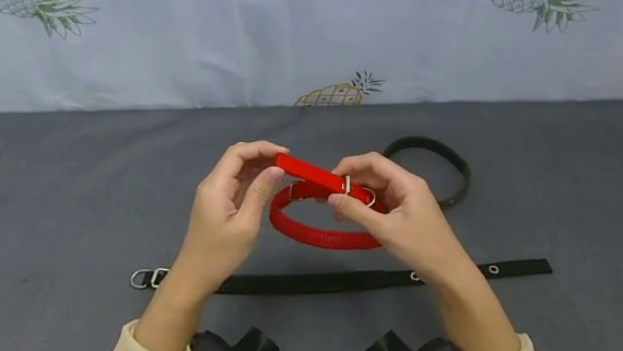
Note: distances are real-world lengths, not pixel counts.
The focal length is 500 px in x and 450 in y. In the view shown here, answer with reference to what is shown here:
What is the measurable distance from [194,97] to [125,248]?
249mm

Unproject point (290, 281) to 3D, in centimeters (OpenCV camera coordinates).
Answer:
(-2.4, 12.4, 56.9)

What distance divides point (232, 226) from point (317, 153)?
302mm

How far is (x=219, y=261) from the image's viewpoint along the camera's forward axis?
1.208ft

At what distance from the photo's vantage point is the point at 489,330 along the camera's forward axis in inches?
14.71

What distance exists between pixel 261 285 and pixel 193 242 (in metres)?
0.208

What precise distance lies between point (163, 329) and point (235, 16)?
0.375 meters

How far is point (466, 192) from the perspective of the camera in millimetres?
631

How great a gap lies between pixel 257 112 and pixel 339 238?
289 millimetres

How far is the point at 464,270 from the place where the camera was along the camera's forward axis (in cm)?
37.9

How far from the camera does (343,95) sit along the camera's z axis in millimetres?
705

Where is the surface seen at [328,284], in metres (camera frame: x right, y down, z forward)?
(0.017, 0.126, 0.565)

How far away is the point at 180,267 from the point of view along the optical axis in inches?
14.64

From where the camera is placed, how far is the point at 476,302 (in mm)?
374

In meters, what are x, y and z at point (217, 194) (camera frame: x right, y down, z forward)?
(-0.068, 0.015, 0.368)

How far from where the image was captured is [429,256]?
376 millimetres

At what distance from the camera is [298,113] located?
714 mm
